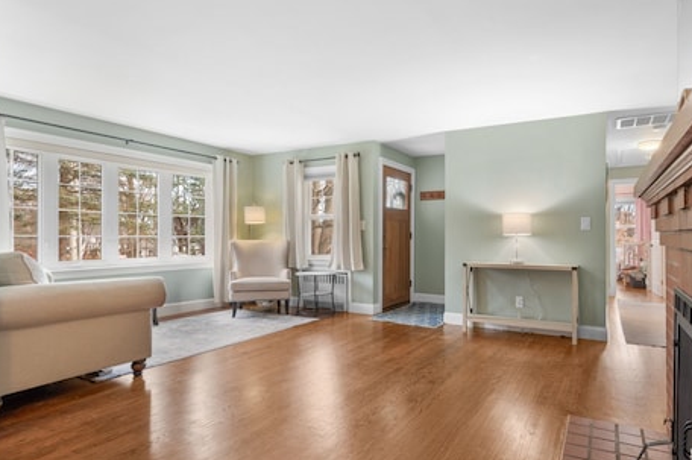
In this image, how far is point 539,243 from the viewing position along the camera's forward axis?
4.21 metres

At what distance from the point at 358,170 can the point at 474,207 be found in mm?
1729

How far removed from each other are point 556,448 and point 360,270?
155 inches

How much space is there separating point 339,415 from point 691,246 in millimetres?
1859

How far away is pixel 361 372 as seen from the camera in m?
3.05

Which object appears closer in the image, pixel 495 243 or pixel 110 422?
pixel 110 422

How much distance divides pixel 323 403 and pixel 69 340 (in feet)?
5.30

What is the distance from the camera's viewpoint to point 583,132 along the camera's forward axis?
398 centimetres

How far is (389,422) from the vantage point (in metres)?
2.18

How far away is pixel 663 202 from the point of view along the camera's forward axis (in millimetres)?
1561

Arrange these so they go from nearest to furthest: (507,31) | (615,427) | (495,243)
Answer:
1. (615,427)
2. (507,31)
3. (495,243)

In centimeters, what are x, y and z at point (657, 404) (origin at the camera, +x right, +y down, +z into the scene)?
(185, 104, 226)

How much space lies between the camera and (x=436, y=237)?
6310 millimetres

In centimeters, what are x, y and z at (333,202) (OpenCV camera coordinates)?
(-14, -37, 594)

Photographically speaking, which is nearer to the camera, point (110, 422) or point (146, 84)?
point (110, 422)

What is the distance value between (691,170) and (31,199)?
542 centimetres

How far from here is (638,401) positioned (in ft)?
7.55

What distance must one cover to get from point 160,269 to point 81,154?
5.05ft

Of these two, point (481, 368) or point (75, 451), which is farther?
point (481, 368)

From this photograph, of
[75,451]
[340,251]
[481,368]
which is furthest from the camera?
[340,251]

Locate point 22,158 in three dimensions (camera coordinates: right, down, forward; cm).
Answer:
(-313, -69, 459)

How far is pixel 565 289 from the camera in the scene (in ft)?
13.2

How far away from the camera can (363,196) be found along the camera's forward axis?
5684mm
